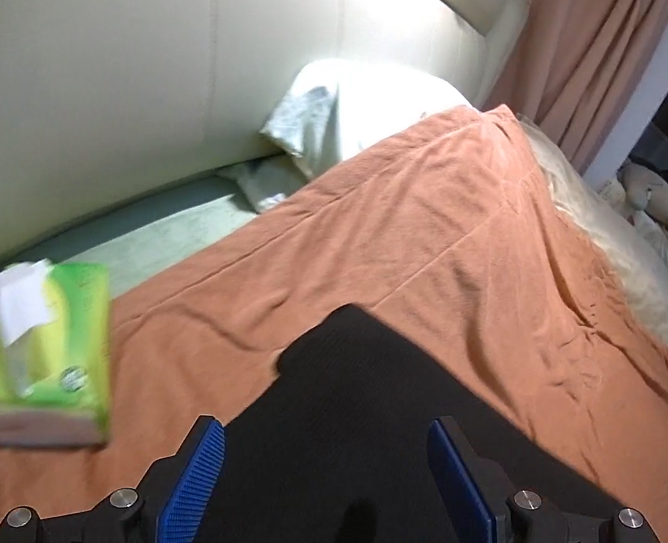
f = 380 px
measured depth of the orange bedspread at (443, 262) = 40 cm
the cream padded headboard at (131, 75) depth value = 25 cm
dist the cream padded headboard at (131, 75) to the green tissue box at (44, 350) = 22 cm
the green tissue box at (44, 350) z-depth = 17 cm
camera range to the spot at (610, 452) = 39 cm
